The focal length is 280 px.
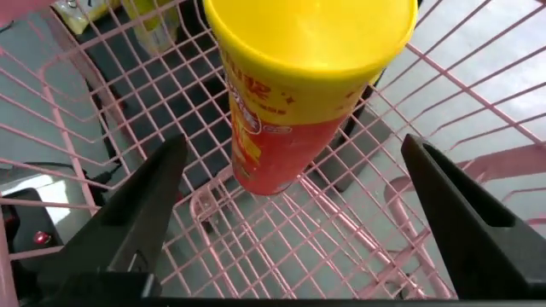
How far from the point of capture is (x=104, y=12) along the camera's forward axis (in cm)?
45.9

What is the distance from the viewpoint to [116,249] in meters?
0.068

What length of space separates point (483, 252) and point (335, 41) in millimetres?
73

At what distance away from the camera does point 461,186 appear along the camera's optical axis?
9.0 centimetres

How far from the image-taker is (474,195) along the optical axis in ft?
0.283

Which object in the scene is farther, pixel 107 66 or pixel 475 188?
pixel 107 66

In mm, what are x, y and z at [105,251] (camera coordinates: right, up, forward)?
(-40, -24, 67)

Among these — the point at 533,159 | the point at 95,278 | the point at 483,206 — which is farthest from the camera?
the point at 533,159

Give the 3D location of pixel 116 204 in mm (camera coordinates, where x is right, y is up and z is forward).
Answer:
(-46, -16, 82)

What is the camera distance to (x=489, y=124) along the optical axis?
110.5cm

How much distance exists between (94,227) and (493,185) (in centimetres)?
122.5

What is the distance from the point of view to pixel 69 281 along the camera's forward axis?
0.197ft

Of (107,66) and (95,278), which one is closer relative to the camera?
(95,278)

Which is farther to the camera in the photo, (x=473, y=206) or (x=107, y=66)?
(x=107, y=66)

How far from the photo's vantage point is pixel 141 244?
7.9cm

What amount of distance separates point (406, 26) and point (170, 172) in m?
0.100

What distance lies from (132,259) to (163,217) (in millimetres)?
23

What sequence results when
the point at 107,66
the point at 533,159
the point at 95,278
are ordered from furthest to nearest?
1. the point at 107,66
2. the point at 533,159
3. the point at 95,278

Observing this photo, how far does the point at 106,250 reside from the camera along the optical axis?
0.222 feet

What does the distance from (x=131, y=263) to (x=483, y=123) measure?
136.9cm

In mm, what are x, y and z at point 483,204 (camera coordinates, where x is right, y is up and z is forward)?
(64, -16, 83)

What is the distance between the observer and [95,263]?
6.4 centimetres
